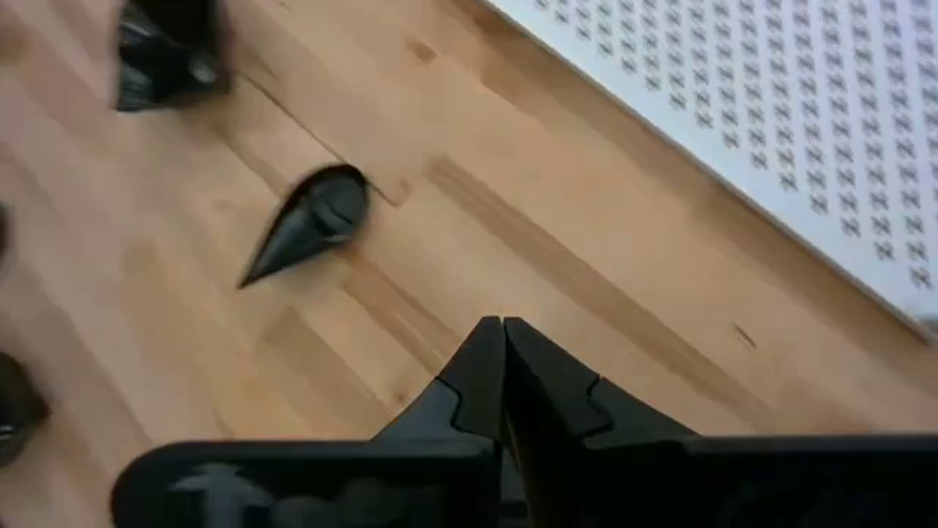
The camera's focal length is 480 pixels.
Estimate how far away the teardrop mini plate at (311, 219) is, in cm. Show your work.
Actual size ≈ 3.9 cm
Opposite edges: (288, 196), (313, 256)
Apparent size = √((313 - 288)² + (256 - 196)²) = 65 px
Depth = focal length × actual size / apparent size = 480 × 3.9 / 65 = 28.8 cm
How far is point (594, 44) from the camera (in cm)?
25.2
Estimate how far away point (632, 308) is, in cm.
23.4
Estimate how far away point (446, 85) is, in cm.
27.9
